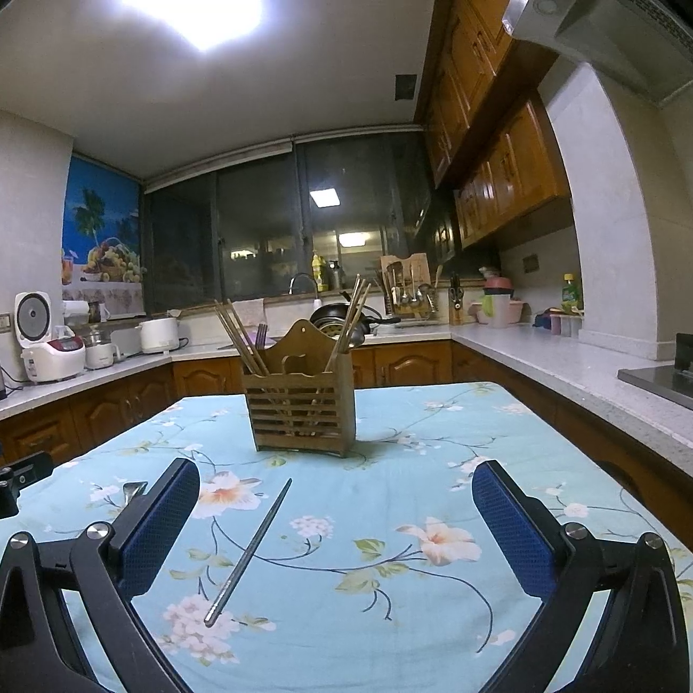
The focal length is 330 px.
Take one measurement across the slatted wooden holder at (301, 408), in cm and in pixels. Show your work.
Physical span ≈ 17.8 cm
Edge pixels: (294, 324), (301, 449)
Span in the image = sqrt((301 - 294)^2 + (449 - 324)^2) = 125 px
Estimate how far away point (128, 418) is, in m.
1.188
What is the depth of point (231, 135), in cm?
172.5
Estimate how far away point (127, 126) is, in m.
1.290
